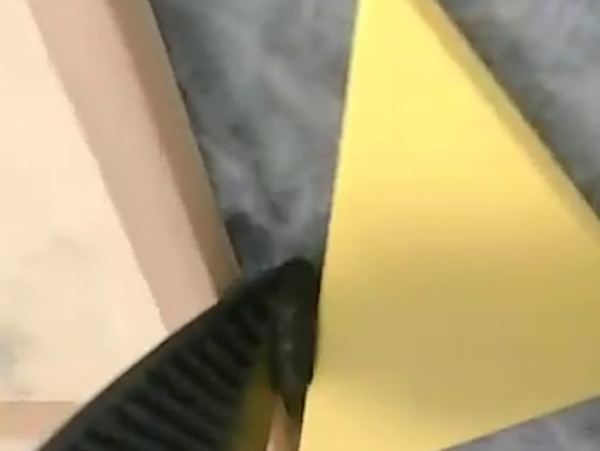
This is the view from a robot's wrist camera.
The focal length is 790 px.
Quick sanity check: the surface at [207, 301] more than 0.078 meters out from the camera? Return a boolean.
true
Please identify which of the surface at [39, 278] and the surface at [572, 256] is nearest the camera.
the surface at [572, 256]
In this picture, how far from the camera is the surface at [161, 123]?
0.101 meters
The surface at [273, 13] or the surface at [41, 291], which one's closer?
the surface at [273, 13]
Quick one: depth of the surface at [258, 240]?
0.118 meters
